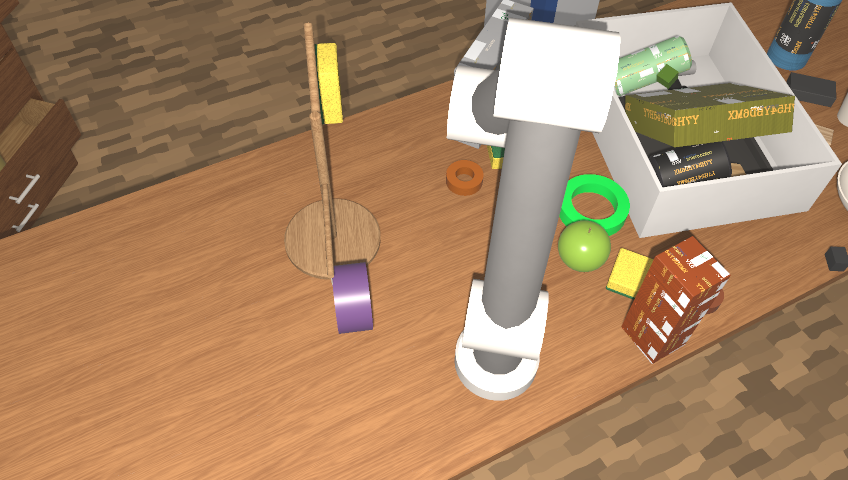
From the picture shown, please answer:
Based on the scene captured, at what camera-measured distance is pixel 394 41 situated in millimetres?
2834

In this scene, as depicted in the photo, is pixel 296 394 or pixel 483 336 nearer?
pixel 483 336

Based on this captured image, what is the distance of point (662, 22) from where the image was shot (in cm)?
137.5

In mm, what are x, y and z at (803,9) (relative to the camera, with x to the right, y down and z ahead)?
(689, -418, 1352)

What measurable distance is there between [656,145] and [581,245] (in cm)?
32.2

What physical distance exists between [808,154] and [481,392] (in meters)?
0.68

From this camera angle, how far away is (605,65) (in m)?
0.64

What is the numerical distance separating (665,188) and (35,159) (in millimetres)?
1786

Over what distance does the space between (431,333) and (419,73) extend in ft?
5.88

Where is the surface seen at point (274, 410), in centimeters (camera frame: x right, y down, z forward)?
(-20.8, 23.7, 103.4)

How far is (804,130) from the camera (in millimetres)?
1218

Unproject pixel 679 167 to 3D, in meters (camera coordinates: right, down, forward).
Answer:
(0.397, -0.113, 1.159)

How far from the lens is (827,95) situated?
137.9 cm

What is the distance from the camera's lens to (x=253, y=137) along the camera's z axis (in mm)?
2540

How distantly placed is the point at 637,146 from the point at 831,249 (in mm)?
351

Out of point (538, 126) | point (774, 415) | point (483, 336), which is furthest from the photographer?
point (774, 415)

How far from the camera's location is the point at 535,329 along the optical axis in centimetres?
92.6

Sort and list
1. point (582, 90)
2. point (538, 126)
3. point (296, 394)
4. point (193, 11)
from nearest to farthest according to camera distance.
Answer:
point (582, 90)
point (538, 126)
point (296, 394)
point (193, 11)

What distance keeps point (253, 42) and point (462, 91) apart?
2.14 metres

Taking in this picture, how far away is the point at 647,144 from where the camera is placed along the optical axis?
132.5 cm

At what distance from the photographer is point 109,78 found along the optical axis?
8.836ft

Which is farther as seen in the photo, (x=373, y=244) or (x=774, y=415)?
(x=774, y=415)
